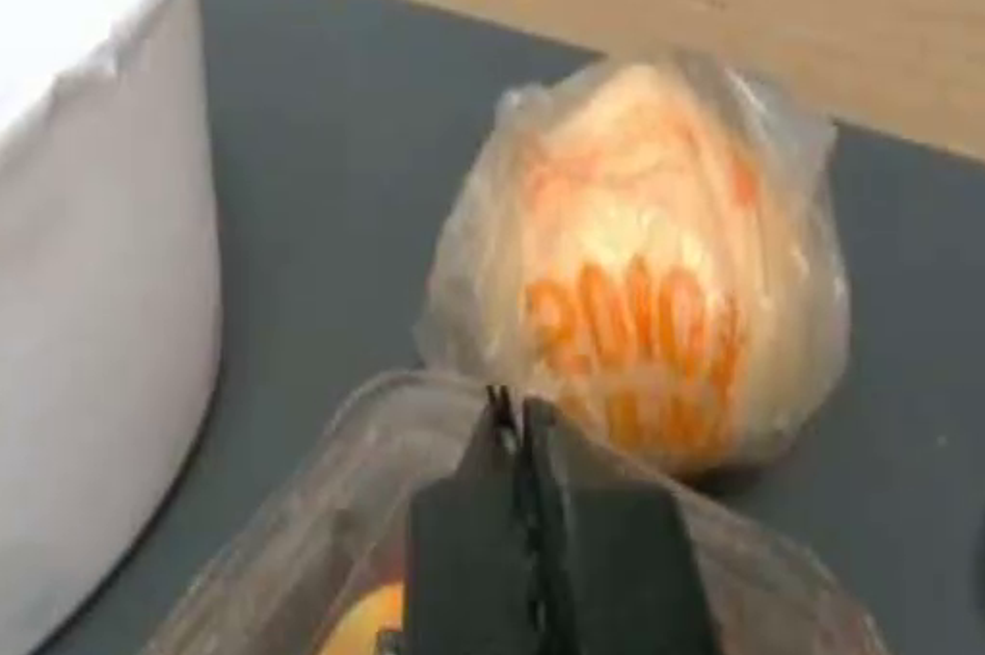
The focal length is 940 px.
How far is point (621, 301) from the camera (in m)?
0.18
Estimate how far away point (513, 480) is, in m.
0.13
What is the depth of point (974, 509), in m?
0.20
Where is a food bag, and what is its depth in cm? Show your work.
Location: (635, 262)
Opposite edges: (473, 167), (847, 336)
Size in pixels = sqrt((847 - 473)^2 + (336 - 167)^2) = 410 px
Actual size: about 8.3 cm
Depth = focal length * actual size / size in pixels = 940 * 8.3 / 410 = 19.0 cm
